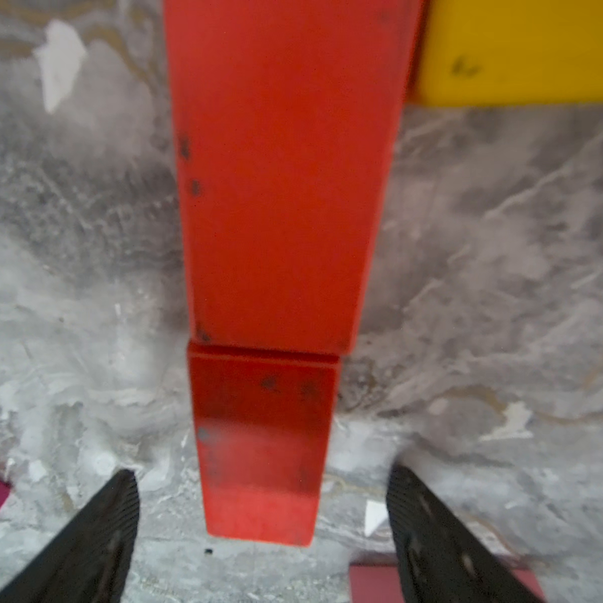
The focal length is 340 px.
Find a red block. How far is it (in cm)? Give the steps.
Position in the image: (263, 396)
Edges: (196, 439), (326, 451)
Span in the image = √((326 − 196)² + (451 − 439)²) = 131 px
Real span ≈ 2.7 cm
Distance = focal length × real span / span in the image = 340 × 2.7 / 131 = 7.0 cm
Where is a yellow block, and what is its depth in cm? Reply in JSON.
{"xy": [504, 51], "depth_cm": 3.8}
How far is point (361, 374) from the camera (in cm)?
8.0
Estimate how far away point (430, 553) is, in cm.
7.4
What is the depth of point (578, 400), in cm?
7.8
